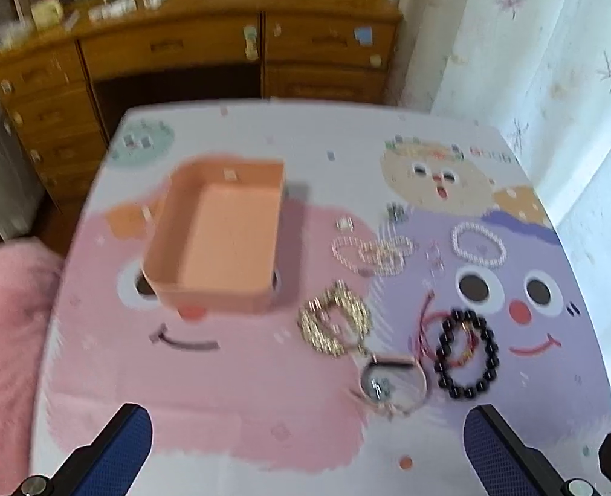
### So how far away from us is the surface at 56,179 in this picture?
~111.6 centimetres

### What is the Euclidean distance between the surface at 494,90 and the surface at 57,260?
~87.7 centimetres

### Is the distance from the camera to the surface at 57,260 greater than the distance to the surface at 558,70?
Yes

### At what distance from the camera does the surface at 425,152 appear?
~54.0 centimetres

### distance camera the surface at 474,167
~53.5 centimetres

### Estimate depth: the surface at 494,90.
~59.1 centimetres

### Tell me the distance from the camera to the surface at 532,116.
~50.5 centimetres

